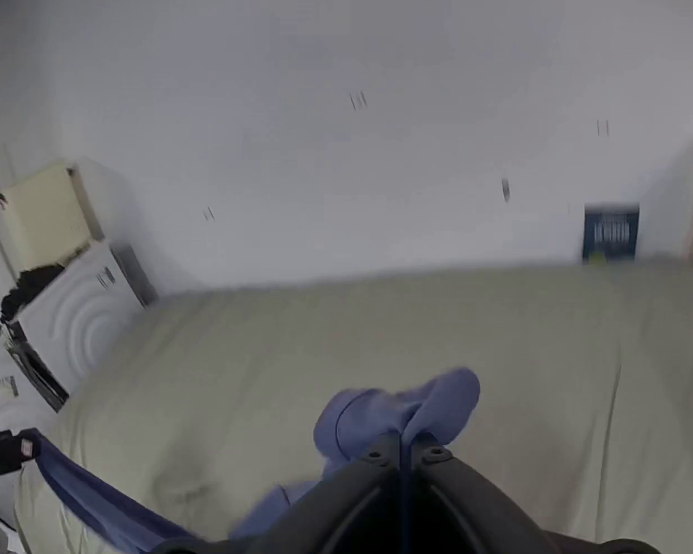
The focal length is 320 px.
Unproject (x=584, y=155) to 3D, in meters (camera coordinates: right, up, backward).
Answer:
(0.573, 0.324, -0.601)

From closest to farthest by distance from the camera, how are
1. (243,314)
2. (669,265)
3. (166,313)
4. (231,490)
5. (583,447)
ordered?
1. (583,447)
2. (231,490)
3. (669,265)
4. (243,314)
5. (166,313)

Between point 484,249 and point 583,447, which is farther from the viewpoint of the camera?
point 484,249

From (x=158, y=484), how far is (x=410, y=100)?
1000 mm

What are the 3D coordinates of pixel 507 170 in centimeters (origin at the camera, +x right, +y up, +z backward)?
(39.4, 27.7, -70.0)

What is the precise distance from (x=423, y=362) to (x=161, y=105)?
1.170 meters

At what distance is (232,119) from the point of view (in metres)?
0.867

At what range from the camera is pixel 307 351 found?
0.691 meters

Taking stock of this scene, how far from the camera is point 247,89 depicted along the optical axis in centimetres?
80.2

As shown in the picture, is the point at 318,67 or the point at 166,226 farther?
the point at 166,226

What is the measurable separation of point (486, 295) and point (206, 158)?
0.949 metres

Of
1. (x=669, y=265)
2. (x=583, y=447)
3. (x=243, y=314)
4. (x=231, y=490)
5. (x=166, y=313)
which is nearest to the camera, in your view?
(x=583, y=447)

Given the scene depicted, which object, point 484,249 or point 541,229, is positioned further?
point 484,249

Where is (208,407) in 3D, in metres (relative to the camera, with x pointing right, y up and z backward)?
(-0.310, -0.273, -0.618)

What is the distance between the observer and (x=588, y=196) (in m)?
0.645

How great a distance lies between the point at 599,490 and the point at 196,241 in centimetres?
135.3

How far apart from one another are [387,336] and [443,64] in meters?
0.644

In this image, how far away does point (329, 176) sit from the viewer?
86.8cm

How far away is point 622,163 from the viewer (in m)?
0.563

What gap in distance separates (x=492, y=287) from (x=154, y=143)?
123.1 centimetres

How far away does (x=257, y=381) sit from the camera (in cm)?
64.8

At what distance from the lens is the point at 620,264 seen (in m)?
0.596

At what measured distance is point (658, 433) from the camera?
0.827 ft
